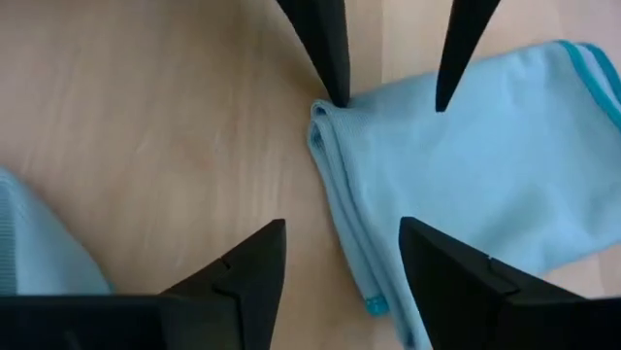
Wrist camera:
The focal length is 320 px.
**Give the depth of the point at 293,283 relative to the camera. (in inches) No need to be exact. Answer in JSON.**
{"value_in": 5}

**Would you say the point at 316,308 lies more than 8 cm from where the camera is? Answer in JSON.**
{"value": true}

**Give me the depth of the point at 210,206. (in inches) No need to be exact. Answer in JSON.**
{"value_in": 5}

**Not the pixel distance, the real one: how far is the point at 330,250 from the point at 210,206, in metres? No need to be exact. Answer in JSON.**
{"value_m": 0.05}

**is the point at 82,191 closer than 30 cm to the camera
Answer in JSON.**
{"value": true}

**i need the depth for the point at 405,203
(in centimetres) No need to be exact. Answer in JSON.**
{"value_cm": 15}

